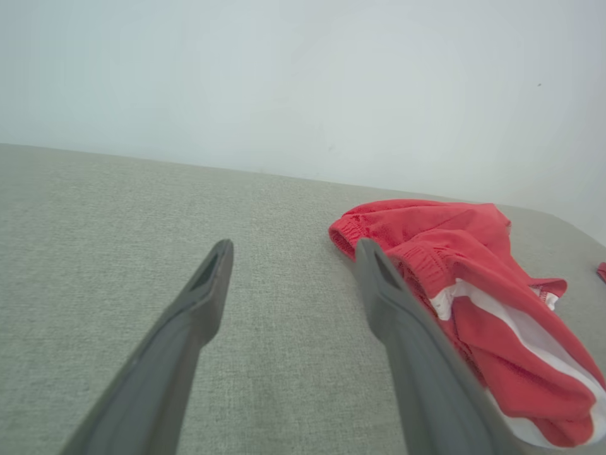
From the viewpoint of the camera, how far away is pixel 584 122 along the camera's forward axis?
2.196ft

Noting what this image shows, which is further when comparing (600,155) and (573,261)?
(600,155)

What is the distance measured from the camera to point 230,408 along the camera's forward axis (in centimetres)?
15.2

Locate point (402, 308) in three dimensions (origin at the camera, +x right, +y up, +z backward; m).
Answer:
(0.025, -0.020, -0.076)

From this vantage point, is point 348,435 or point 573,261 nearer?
point 348,435

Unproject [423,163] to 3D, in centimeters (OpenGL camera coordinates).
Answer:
(24.8, 13.3, -64.3)

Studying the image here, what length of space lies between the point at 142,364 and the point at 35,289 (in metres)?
0.175

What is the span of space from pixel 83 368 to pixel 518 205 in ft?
2.949

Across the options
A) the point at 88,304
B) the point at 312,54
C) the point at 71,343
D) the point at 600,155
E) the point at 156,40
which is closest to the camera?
the point at 71,343

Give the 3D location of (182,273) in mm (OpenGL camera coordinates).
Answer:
(-87, -33, -214)

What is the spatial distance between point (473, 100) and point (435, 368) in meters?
0.665

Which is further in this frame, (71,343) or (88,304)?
(88,304)

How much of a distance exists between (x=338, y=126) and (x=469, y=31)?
266mm

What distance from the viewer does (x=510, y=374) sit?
0.544ft

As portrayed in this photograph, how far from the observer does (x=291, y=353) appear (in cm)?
18.5

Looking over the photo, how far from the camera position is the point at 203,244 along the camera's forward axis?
9.66 inches

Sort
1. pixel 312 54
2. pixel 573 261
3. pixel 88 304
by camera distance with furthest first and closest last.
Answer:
pixel 312 54 > pixel 573 261 > pixel 88 304

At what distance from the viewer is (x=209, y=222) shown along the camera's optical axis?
270 mm

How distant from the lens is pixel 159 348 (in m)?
0.065

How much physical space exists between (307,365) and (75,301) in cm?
14.8

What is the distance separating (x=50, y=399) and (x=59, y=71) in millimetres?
490

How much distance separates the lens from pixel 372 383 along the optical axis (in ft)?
0.605

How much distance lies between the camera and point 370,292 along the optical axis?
0.285ft
